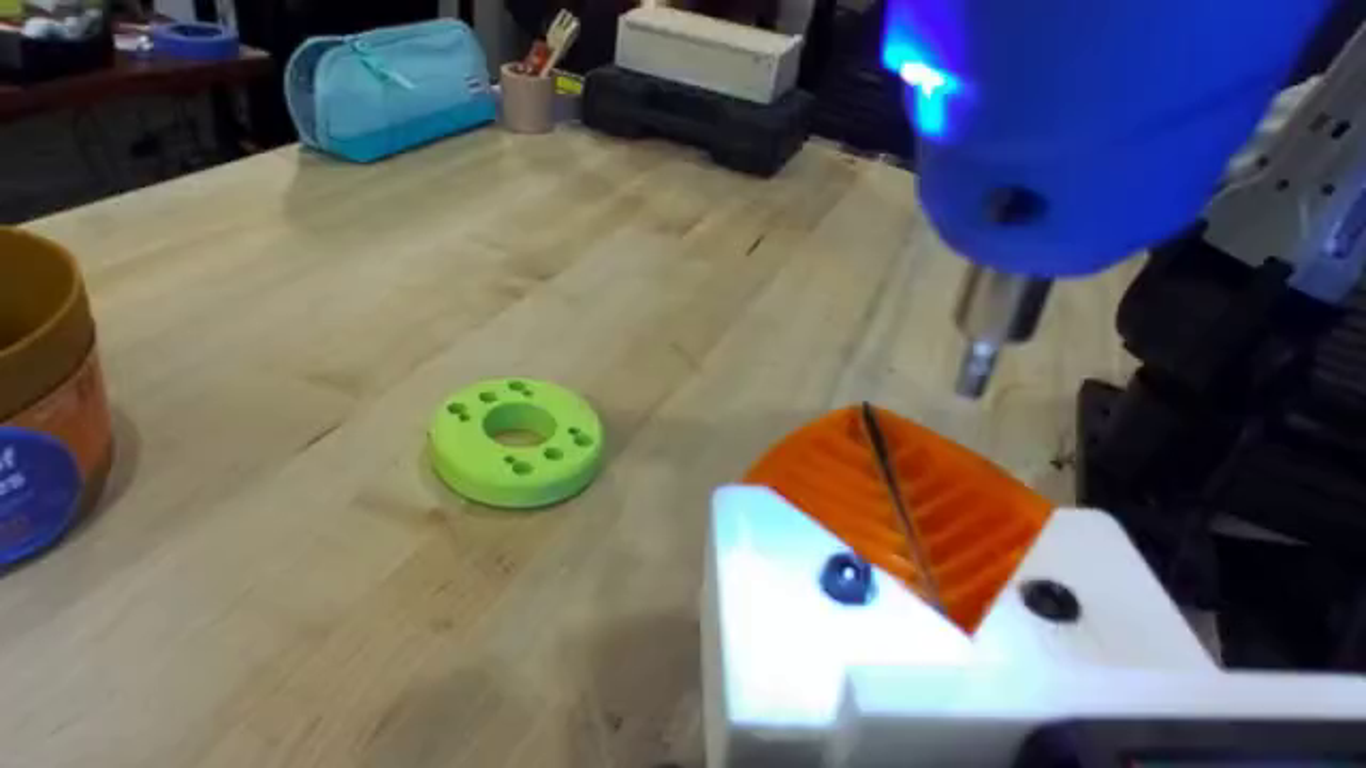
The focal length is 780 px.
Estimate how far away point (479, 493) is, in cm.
37.2
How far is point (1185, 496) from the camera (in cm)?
42.6
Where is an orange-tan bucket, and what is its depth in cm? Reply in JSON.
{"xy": [54, 408], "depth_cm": 29.8}
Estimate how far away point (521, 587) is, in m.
0.341
